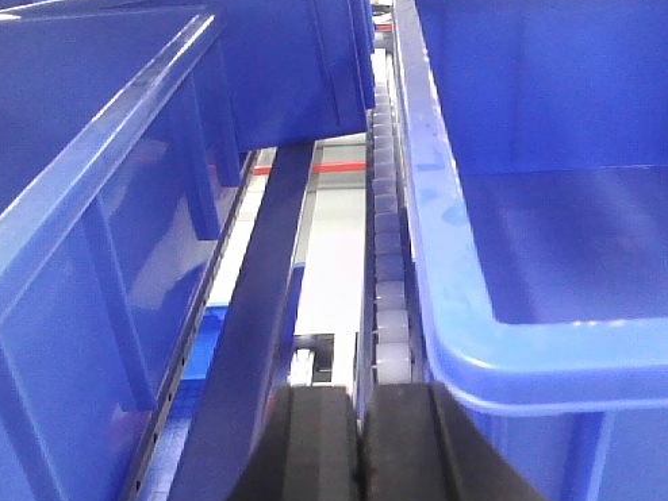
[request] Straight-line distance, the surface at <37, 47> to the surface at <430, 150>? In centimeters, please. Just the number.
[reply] 41.7
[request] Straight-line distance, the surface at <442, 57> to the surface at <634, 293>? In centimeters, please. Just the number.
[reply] 26.1
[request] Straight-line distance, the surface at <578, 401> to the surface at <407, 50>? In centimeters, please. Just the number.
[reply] 30.5
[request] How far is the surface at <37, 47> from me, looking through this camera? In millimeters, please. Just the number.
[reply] 558
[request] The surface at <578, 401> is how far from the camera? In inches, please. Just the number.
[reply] 6.4
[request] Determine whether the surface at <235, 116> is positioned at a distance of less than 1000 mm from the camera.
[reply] Yep
